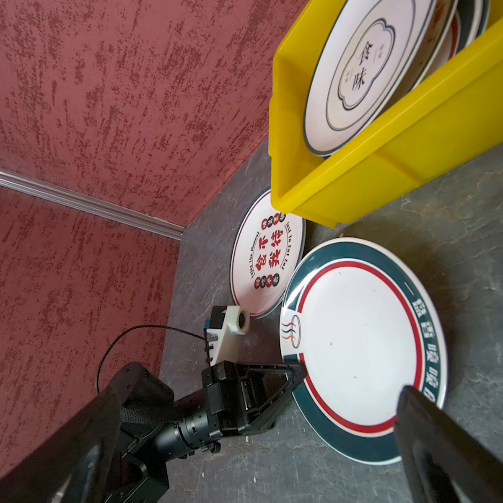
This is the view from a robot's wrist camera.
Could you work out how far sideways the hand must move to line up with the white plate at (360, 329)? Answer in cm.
Right: 10.3 centimetres.
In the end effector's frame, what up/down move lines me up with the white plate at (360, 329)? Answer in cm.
Down: 9.8 centimetres.
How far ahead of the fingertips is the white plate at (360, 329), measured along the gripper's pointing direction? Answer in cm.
14.1 centimetres.
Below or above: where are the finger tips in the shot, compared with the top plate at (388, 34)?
Below.
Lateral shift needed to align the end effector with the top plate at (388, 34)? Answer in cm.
Right: 12.0 centimetres.
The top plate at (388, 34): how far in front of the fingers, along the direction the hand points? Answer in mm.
231 millimetres.
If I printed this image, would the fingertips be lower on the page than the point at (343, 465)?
No.
